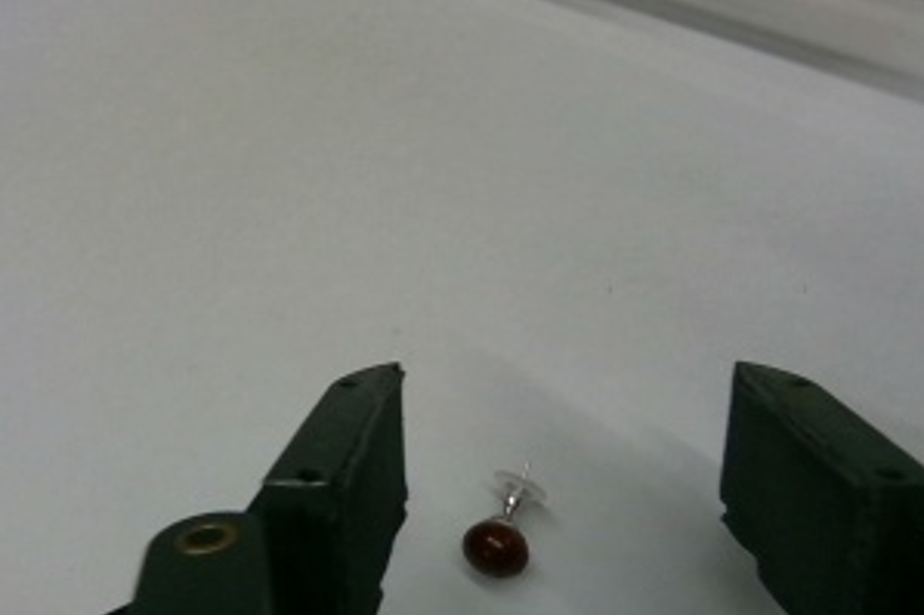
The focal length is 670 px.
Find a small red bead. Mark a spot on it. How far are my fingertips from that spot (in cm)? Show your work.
Where the fingertips would meet: pixel (558, 406), depth ≈ 11.2 cm
Small red bead: pixel (495, 545), depth ≈ 11.5 cm
Forward = object depth − fingertip depth = 11.5 − 11.2 = 0.3 cm
Right of the fingertips ≈ -1.0 cm
Down from the fingertips ≈ 2.4 cm
Total distance = √(forward² + right² + down²) = √(0.3² + (-1.0)² + 2.4²) = 2.6 cm
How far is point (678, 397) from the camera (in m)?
0.130
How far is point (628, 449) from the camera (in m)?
0.126
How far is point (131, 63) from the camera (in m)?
0.217
